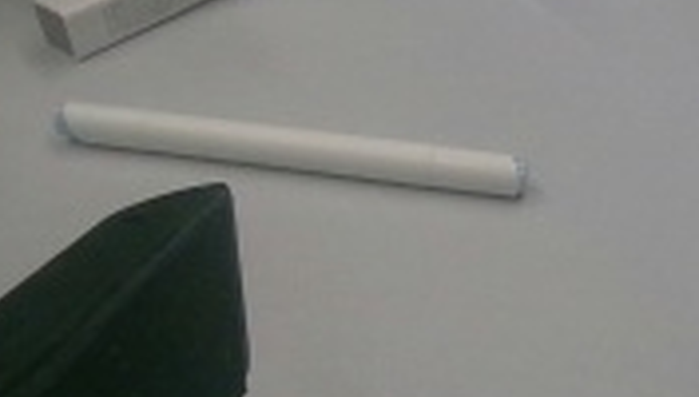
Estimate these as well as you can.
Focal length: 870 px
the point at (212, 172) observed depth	27.8 centimeters
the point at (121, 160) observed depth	28.5 centimeters
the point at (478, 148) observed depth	28.0 centimeters
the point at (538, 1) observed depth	36.0 centimeters
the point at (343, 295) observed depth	23.4 centimeters
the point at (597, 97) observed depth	29.9 centimeters
